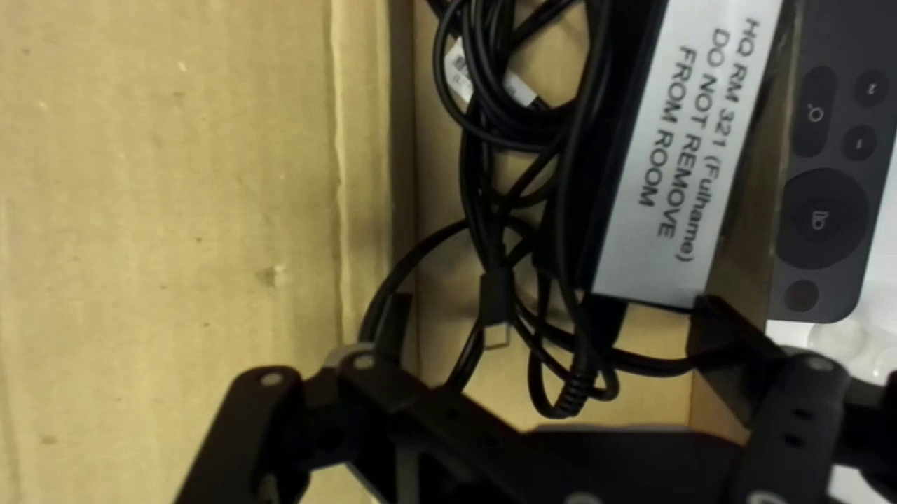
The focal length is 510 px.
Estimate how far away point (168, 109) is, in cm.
12.6
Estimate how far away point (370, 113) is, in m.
0.149
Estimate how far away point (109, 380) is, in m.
0.133
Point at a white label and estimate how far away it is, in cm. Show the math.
Pixel: (717, 32)
Endpoints: (634, 131), (738, 160)
Apparent size = √((738 − 634)² + (160 − 131)²) = 108 px
True size ≈ 3.2 cm
Depth = focal length × true size / apparent size = 510 × 3.2 / 108 = 15.1 cm
